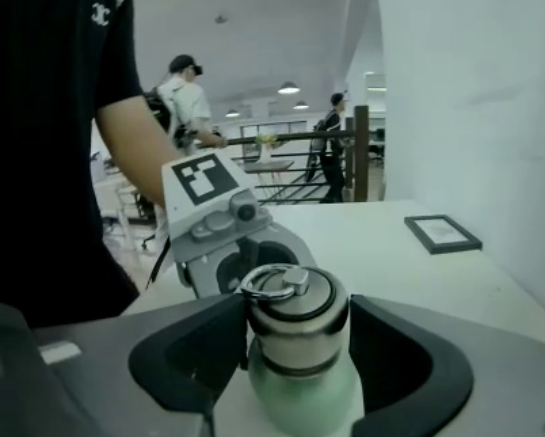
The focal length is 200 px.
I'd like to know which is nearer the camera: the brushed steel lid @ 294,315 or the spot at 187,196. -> brushed steel lid @ 294,315
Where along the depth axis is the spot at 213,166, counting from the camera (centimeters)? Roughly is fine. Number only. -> 21
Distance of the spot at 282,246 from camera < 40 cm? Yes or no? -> Yes
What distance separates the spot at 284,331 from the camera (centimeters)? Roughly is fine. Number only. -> 8
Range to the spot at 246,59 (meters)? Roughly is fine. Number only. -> 3.36
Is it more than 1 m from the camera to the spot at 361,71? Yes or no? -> Yes
